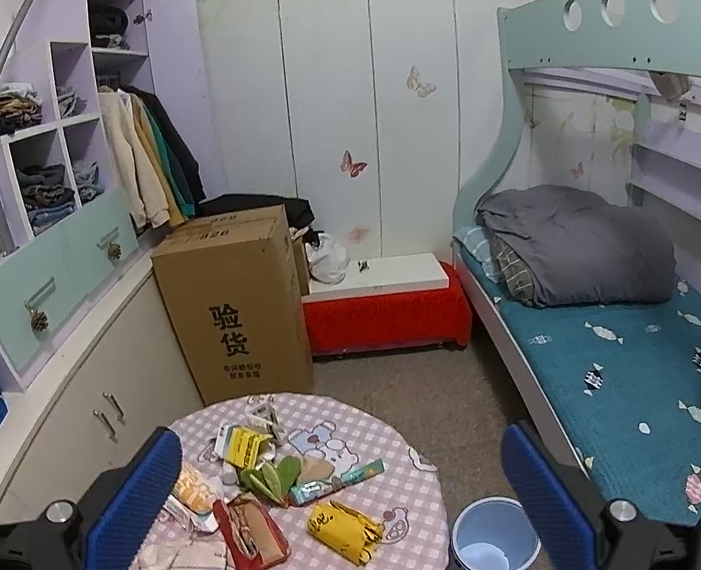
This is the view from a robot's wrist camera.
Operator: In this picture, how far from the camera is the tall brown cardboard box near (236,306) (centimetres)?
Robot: 128.7 centimetres.
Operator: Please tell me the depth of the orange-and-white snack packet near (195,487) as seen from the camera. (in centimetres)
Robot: 49.1 centimetres.
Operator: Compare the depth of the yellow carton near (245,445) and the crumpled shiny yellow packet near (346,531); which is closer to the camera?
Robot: The crumpled shiny yellow packet.
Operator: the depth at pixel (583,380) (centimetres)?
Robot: 102.8 centimetres.
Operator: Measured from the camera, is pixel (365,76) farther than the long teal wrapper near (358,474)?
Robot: Yes.
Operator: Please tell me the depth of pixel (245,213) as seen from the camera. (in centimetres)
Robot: 142.7 centimetres.
